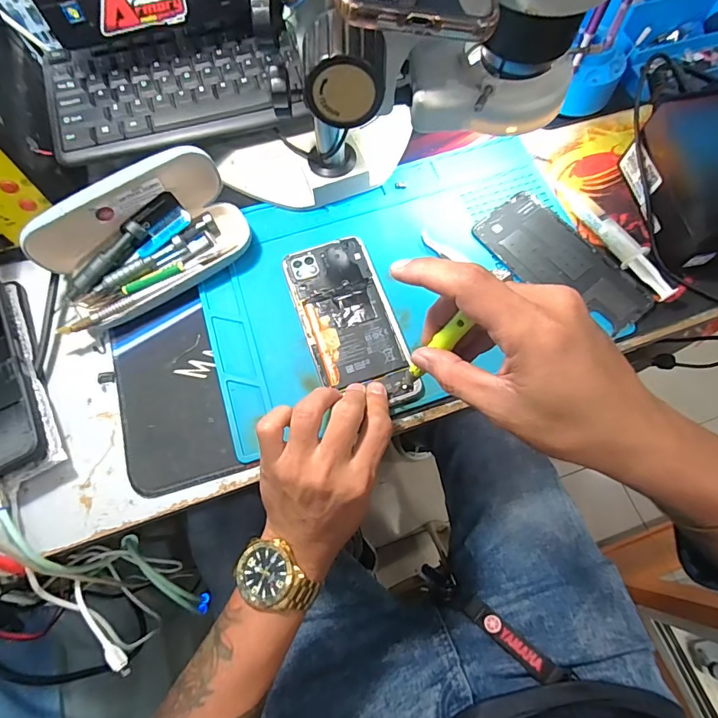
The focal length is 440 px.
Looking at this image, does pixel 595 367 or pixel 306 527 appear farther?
pixel 306 527

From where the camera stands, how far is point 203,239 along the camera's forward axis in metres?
0.39

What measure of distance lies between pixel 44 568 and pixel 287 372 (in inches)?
8.74

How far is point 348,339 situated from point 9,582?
1.011ft

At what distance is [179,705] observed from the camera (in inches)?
11.16

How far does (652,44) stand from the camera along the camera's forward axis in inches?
17.95

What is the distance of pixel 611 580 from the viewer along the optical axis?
442 mm

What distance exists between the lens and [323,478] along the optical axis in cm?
28.9

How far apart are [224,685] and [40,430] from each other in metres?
0.22

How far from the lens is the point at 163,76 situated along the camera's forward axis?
0.40 meters

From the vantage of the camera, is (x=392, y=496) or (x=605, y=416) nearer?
(x=605, y=416)

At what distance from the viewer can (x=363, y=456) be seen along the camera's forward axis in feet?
0.98

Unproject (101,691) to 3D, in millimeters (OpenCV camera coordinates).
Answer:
(-251, 323, 425)

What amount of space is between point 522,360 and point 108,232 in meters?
0.36

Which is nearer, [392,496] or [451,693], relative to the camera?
[451,693]

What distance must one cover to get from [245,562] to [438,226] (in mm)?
321

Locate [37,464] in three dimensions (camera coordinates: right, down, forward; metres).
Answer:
(-0.230, 0.075, 0.313)

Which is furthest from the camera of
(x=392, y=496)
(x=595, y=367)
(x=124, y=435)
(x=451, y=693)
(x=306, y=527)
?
(x=392, y=496)

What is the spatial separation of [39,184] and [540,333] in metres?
0.39

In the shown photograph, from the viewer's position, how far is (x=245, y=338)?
0.37 m

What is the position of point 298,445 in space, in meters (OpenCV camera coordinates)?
(-0.041, 0.059, 0.295)

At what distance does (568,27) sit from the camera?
0.925 feet

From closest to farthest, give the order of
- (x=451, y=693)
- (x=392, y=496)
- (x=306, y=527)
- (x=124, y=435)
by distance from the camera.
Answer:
(x=306, y=527) < (x=124, y=435) < (x=451, y=693) < (x=392, y=496)
